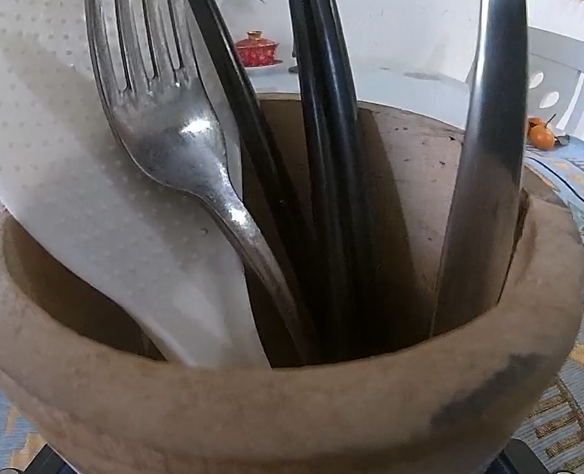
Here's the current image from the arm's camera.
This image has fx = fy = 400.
Operator: How far into the scene is point (440, 28), counting from the camera? Measure in m. Leave out the unit.
Robot: 0.929
Operator: Need the farther of point (530, 141) and point (377, 2) from the camera.
Robot: point (377, 2)
Operator: Quick one: depth of point (310, 49)? Measure in m. Leave out the unit.
Robot: 0.088
Operator: closest to cam between point (458, 76) and point (565, 142)?
Robot: point (565, 142)
Operator: Is point (339, 133) less than 0.15 m away from where the picture was taken? Write 1 for yes and 0 for no.
Robot: 1
